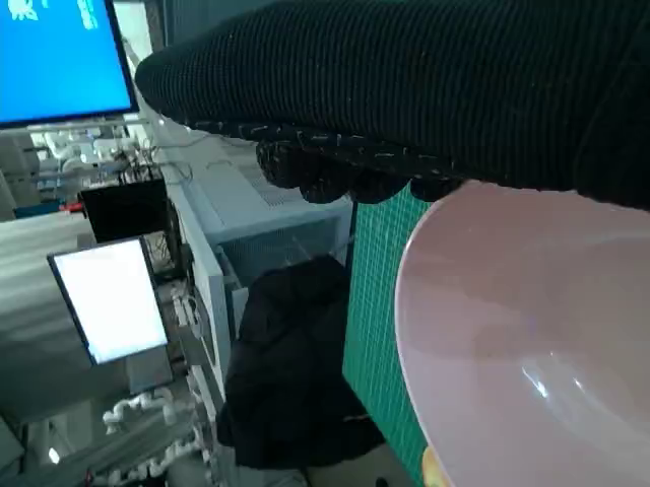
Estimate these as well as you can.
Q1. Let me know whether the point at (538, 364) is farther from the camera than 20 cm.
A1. Yes.

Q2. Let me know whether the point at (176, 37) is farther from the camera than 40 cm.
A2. Yes.

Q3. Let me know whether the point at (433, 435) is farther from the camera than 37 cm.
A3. No.

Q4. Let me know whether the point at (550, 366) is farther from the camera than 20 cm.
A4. Yes.

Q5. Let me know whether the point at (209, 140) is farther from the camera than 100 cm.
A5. Yes.

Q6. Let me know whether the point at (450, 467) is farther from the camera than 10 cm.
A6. Yes.

